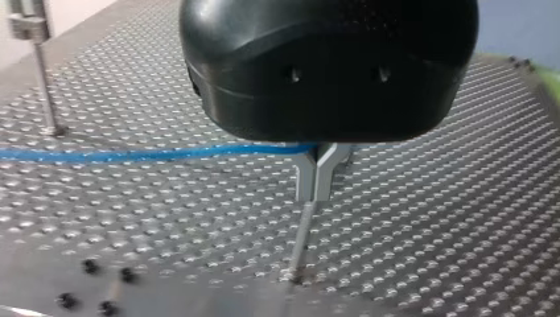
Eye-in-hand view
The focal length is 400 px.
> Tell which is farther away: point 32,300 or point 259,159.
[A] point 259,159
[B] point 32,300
[A] point 259,159
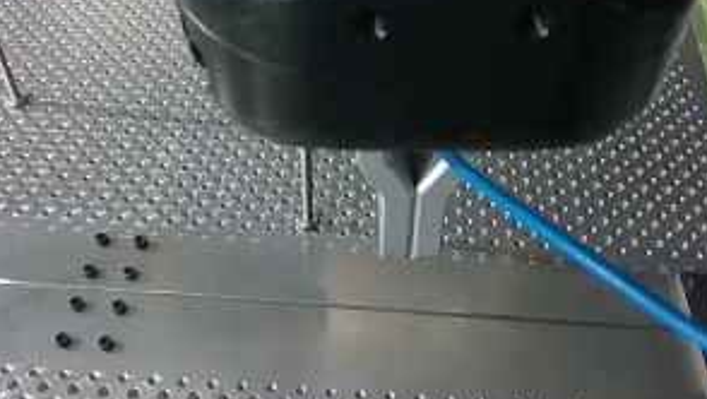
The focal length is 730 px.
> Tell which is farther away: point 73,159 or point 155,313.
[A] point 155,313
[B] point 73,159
[B] point 73,159
